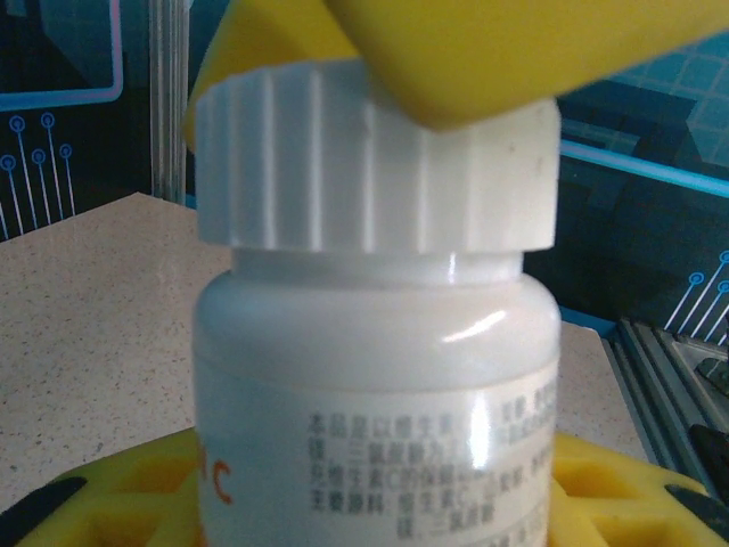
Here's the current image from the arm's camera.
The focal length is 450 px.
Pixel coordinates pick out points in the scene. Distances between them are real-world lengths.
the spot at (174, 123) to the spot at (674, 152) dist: 69cm
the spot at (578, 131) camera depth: 55cm
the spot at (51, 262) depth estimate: 48cm
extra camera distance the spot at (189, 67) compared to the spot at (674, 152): 10cm
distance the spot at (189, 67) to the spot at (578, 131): 55cm
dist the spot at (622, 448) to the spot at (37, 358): 52cm
